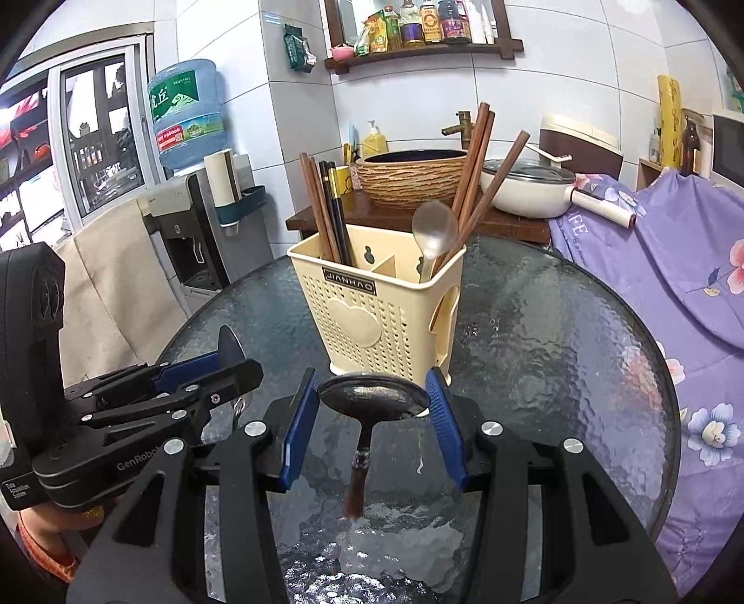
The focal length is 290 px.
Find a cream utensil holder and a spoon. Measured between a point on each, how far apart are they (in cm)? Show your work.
Cream utensil holder: at (383, 321), depth ≈ 21.5 cm
Spoon: at (435, 223), depth ≈ 20.2 cm
Difference in the image plane ≈ 8.2 cm
Depth difference = 21.5 − 20.2 = 1.3 cm
Straight-line distance = √(difference in the image plane² + depth difference²) = √(8.2² + 1.3²) = 8.3 cm
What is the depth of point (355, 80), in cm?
93.7
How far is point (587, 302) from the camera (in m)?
0.360
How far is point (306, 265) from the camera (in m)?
0.239
